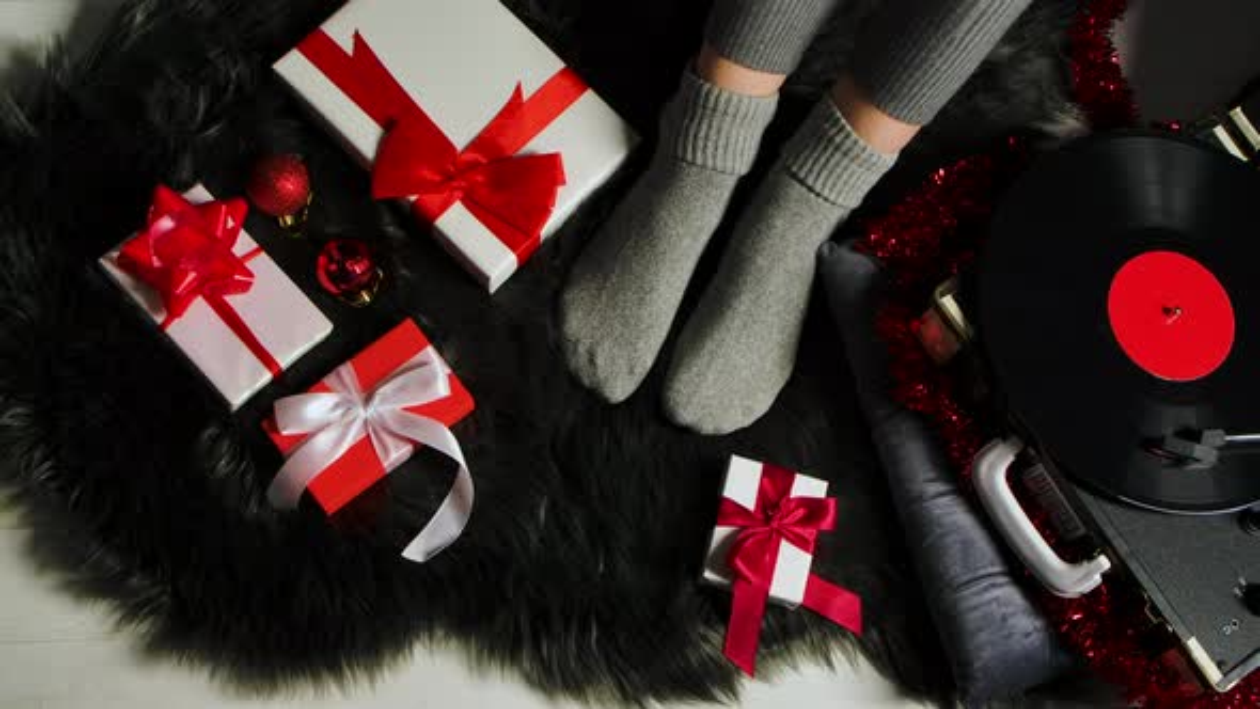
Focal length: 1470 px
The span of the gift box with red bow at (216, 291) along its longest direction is 16 cm.
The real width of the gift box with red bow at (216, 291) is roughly 10 cm.
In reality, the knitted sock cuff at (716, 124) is 8 cm wide.
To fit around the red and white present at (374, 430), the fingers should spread 17 cm.
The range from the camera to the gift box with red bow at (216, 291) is 117 cm.
